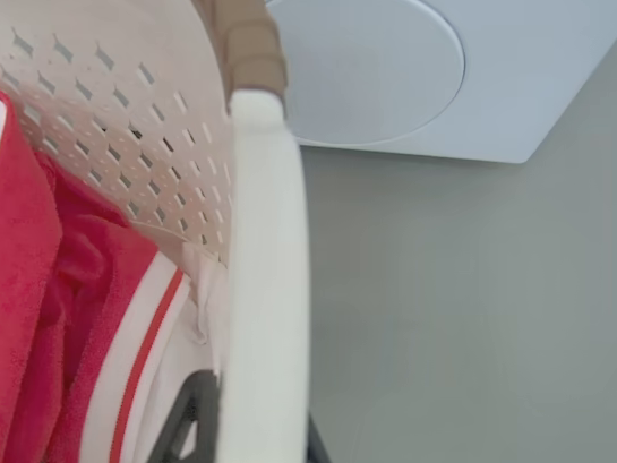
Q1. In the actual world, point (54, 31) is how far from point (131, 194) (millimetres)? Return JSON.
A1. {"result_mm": 56}

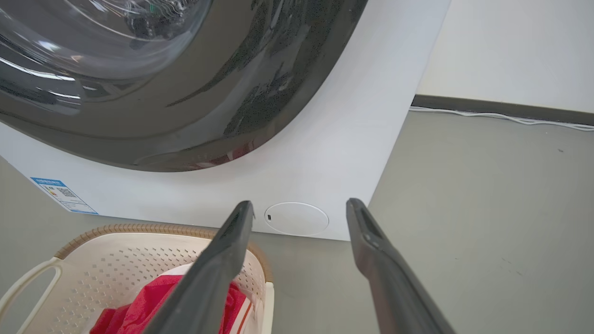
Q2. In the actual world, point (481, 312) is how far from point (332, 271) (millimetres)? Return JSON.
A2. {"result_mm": 258}

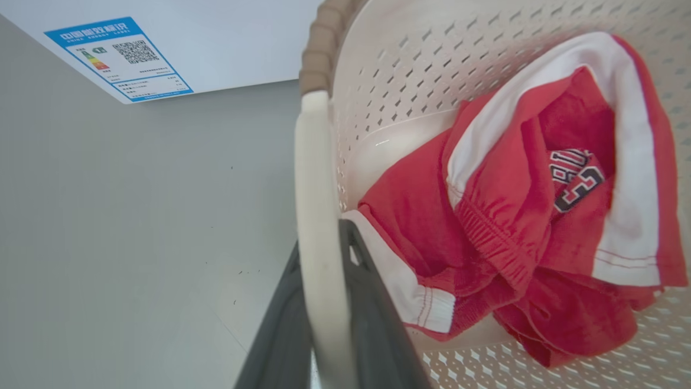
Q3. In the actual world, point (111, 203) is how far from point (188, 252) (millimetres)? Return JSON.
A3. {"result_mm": 73}

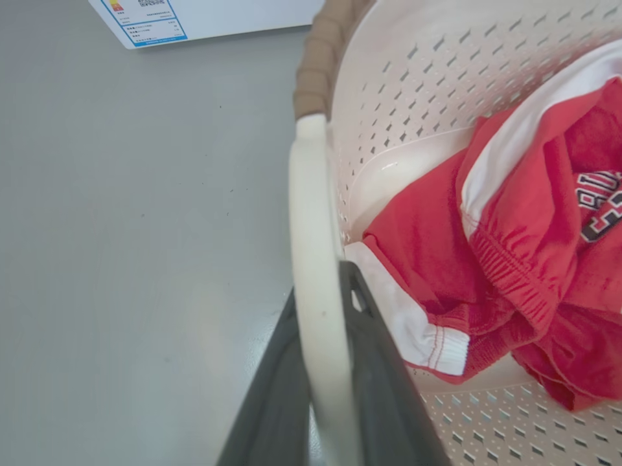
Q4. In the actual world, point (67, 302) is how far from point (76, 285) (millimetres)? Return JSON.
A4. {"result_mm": 15}

